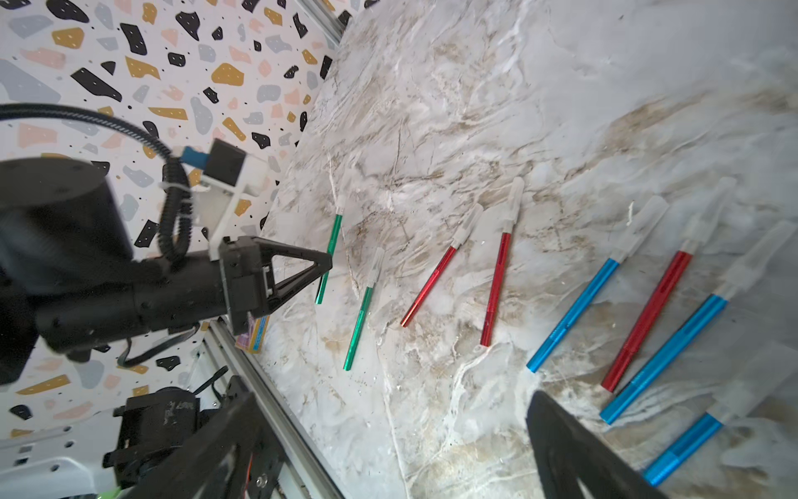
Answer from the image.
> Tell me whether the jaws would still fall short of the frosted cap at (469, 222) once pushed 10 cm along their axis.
Yes.
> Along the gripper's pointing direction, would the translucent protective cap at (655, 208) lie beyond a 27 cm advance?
No.
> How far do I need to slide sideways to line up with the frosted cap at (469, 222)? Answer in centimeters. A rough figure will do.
Right 7 cm.
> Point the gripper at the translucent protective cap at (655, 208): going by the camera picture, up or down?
Up.
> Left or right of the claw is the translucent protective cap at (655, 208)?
Right.
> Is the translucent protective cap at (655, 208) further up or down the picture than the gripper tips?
Up.
